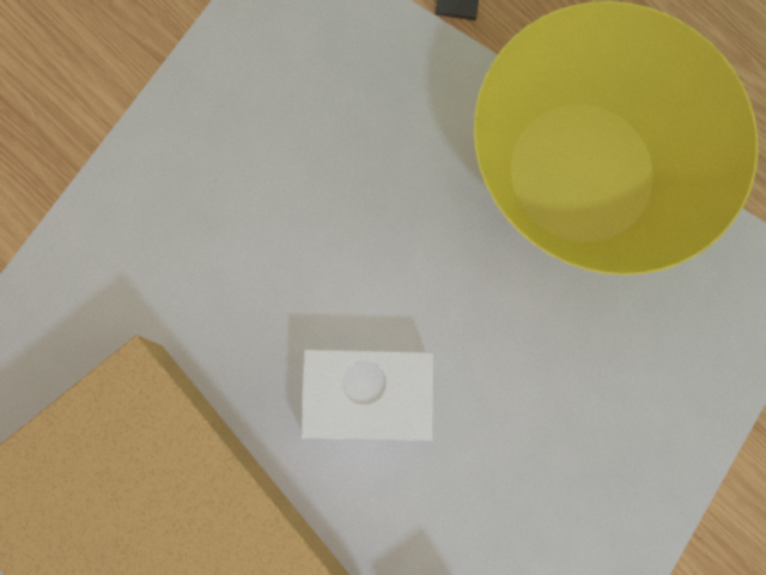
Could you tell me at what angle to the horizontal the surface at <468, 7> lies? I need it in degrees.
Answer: 0°
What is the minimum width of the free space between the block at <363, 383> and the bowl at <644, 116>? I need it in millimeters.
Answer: 74 millimetres
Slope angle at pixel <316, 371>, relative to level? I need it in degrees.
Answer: 0°
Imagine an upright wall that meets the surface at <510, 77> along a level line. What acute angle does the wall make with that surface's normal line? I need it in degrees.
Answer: 65°
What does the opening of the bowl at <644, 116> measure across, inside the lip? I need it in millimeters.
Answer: 140 millimetres
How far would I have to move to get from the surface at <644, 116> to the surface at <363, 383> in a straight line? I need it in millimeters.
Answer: 219 millimetres
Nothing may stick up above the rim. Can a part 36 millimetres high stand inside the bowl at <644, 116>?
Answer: yes
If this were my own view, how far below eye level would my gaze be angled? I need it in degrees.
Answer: 80°
